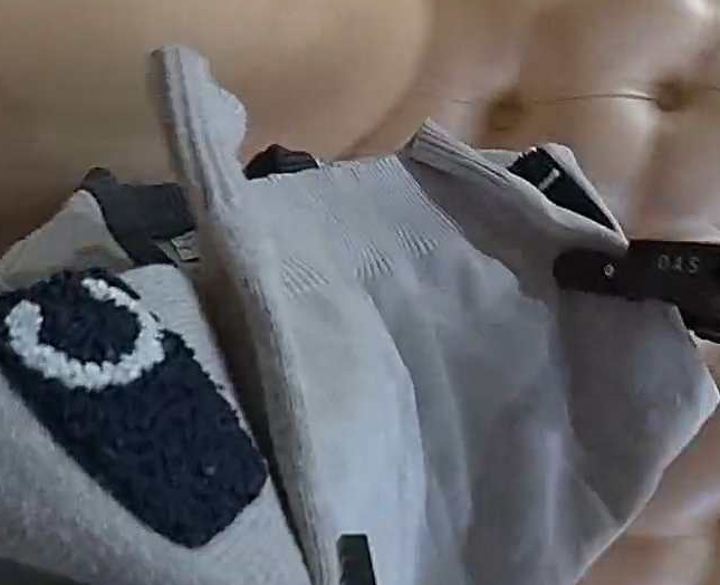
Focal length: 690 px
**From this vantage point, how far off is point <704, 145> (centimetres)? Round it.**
47 centimetres

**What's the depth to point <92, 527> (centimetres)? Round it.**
8 centimetres

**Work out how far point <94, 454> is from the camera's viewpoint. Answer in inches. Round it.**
3 inches

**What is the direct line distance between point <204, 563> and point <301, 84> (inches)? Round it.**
13 inches

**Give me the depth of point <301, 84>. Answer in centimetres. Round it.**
37 centimetres

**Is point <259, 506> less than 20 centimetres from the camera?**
Yep

